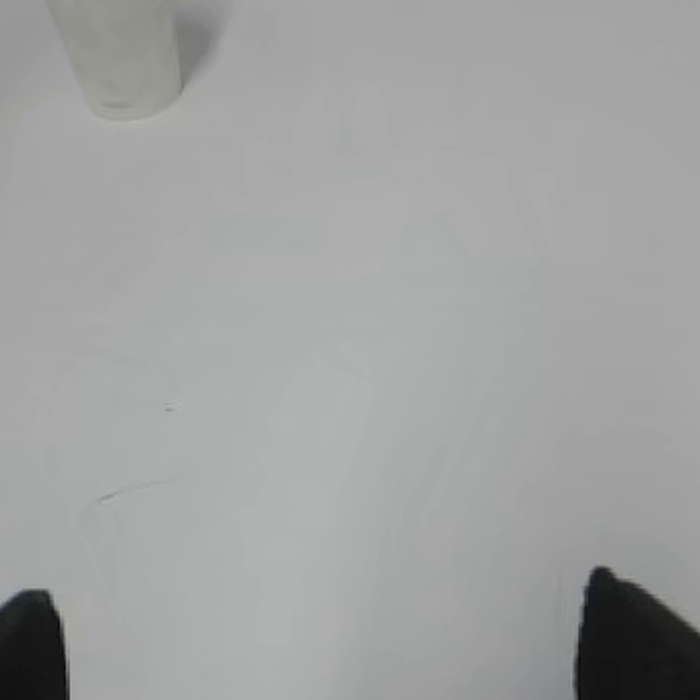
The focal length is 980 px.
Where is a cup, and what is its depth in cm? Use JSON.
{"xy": [116, 56], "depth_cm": 48.0}
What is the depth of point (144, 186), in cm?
48.8
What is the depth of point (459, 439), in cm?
39.6
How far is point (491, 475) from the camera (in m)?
0.386
